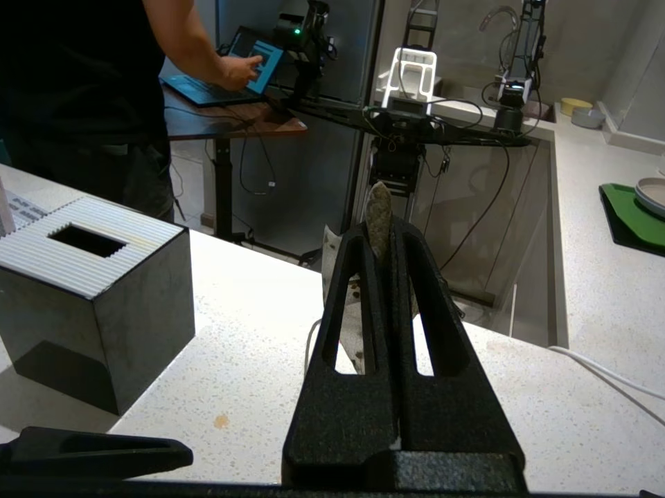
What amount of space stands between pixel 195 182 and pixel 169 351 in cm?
157.3

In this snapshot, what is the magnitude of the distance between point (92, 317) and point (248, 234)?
165.1cm

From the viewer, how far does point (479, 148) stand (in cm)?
147.3

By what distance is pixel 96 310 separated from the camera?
0.375 metres

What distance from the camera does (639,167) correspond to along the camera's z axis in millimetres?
1218

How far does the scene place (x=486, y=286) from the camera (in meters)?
1.728

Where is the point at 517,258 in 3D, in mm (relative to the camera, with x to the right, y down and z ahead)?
(634, 34, 1513)

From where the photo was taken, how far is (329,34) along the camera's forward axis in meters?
1.530

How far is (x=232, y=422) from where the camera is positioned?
45.3 centimetres

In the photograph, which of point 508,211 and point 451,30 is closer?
point 508,211

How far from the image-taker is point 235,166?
71.98 inches

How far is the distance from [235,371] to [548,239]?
2.765 feet

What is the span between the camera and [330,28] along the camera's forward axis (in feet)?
4.993

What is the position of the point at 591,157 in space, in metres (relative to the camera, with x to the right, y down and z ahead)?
(0.738, -0.261, 1.247)

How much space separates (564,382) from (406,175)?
885 mm

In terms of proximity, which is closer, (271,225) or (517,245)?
(517,245)

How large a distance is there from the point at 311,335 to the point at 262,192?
1.374 m

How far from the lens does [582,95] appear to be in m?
1.725

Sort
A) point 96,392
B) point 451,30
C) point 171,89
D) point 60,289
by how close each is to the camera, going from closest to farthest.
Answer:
point 60,289
point 96,392
point 171,89
point 451,30

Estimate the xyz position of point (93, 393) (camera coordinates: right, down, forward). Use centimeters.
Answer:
(-23.5, 14.3, 44.2)

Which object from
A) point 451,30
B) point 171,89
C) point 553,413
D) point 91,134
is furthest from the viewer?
point 451,30

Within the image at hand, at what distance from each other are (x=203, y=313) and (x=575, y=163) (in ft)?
3.525

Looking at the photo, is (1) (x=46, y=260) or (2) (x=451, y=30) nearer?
(1) (x=46, y=260)
